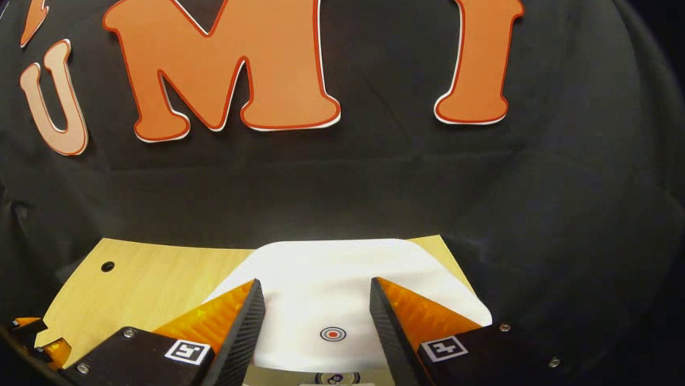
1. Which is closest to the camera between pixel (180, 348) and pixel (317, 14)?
pixel (180, 348)
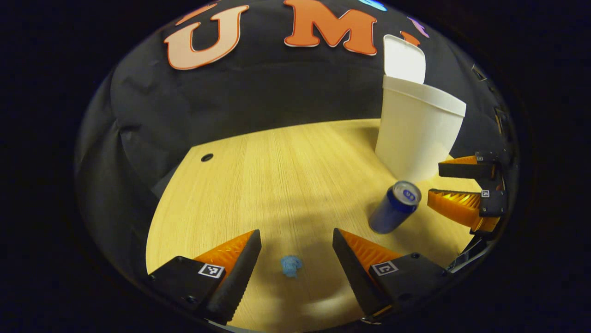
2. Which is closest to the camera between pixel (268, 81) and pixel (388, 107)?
pixel (388, 107)
